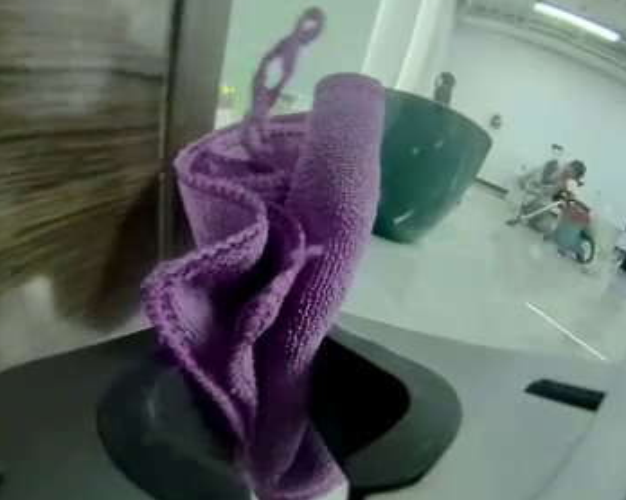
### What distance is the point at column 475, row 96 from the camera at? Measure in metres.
3.56 m

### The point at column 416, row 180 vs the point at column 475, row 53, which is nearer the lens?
the point at column 416, row 180

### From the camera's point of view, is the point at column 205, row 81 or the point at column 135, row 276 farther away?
the point at column 135, row 276

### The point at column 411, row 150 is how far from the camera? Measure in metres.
1.10 m

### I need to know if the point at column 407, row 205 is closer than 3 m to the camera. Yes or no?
yes

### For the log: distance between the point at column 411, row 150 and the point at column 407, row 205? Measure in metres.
0.31 m

